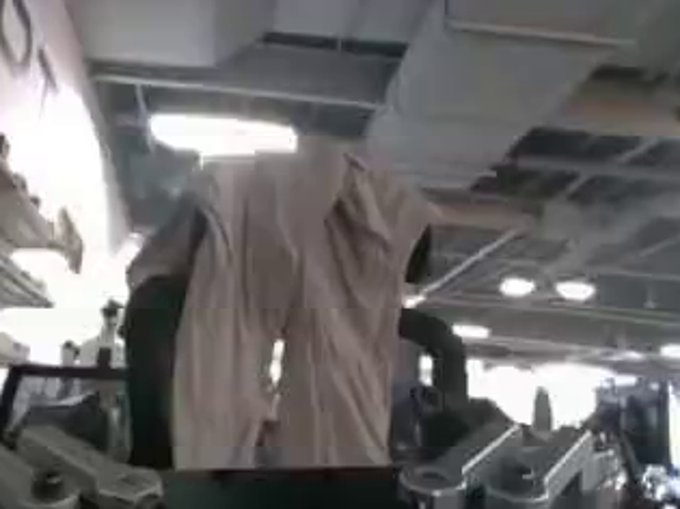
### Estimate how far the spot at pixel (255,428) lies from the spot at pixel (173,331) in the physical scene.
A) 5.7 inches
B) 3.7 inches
A

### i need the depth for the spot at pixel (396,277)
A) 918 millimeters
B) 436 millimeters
A

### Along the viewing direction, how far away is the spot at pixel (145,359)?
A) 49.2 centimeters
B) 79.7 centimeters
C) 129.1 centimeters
B

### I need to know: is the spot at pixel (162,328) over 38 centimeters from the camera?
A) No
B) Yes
B

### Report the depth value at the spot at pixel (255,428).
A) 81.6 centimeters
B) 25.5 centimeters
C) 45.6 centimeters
A

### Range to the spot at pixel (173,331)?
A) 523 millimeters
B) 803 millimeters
B

